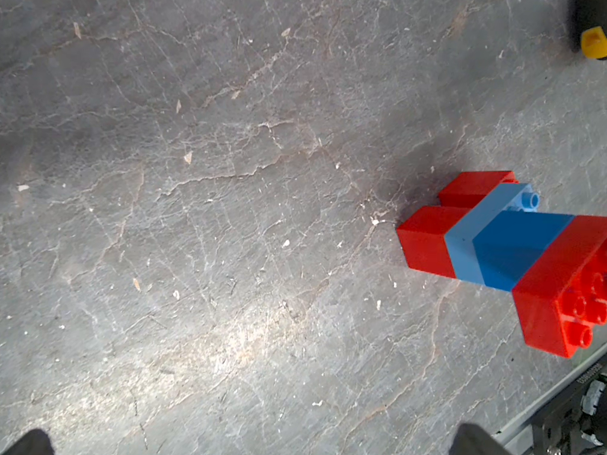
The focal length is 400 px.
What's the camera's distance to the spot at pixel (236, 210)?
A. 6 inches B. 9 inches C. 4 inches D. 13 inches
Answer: B
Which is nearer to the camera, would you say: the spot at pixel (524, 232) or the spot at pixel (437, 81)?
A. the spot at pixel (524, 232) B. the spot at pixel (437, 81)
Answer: A
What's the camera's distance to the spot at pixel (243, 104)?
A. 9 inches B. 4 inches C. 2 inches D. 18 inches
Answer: A
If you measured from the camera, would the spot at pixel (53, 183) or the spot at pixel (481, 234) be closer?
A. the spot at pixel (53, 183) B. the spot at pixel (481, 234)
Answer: A
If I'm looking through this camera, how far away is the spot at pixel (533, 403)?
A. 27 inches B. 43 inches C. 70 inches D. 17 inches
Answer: D
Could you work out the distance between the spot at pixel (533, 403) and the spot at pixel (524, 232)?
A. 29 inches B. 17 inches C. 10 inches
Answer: C
